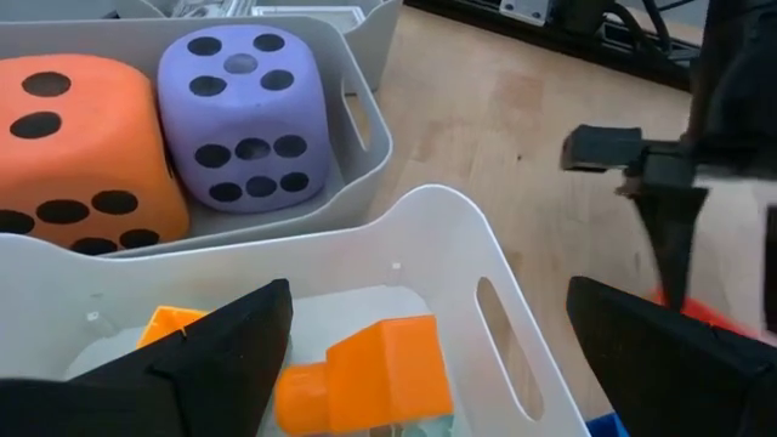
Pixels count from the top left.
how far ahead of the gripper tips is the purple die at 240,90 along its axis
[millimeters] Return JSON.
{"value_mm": 103}
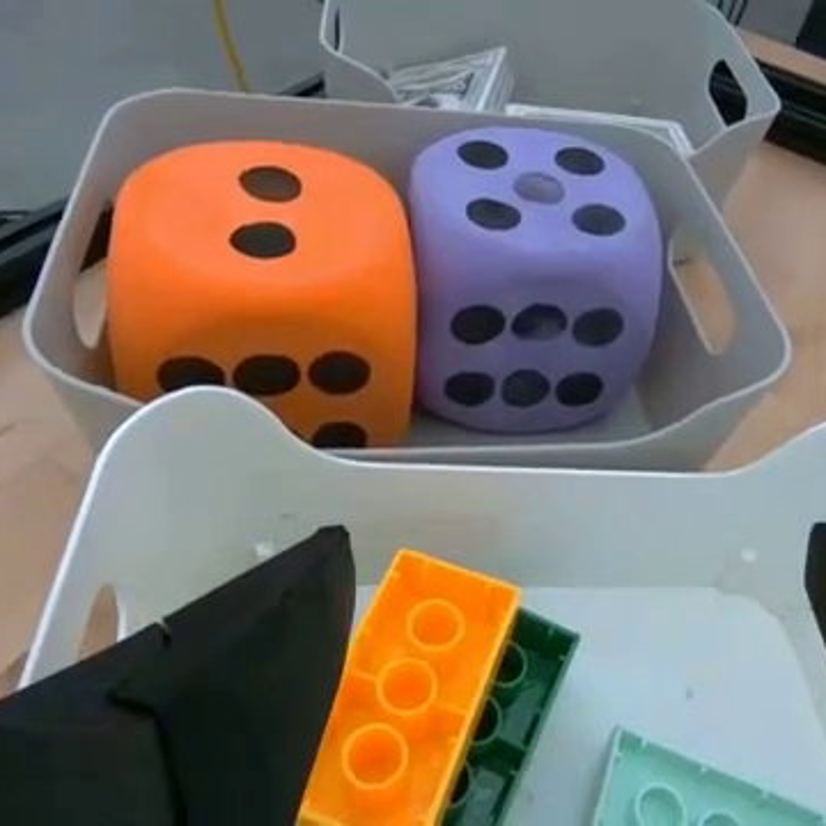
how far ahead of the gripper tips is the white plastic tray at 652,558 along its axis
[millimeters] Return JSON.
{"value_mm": 101}
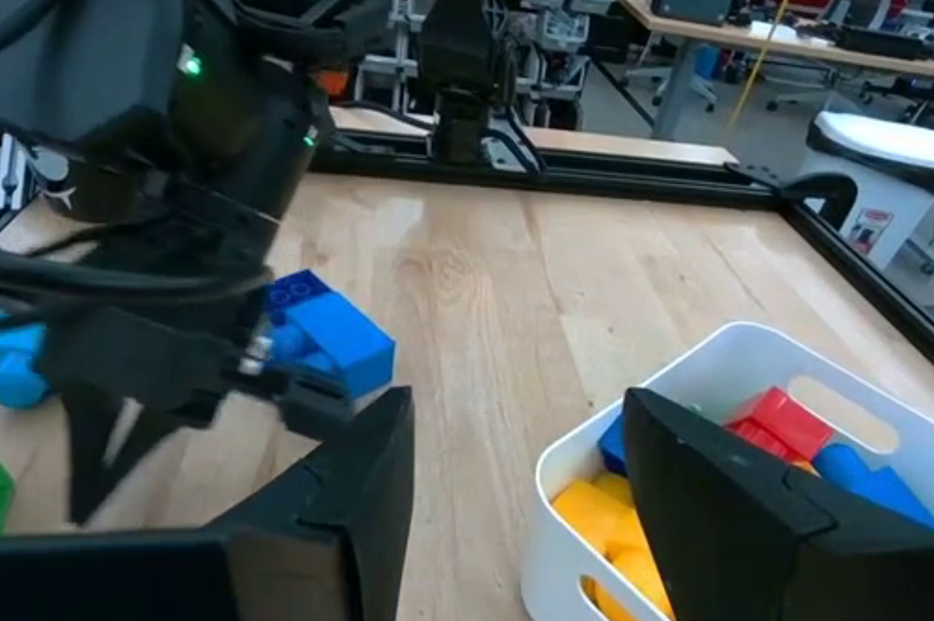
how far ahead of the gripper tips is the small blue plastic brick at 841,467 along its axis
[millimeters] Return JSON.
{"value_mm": 145}
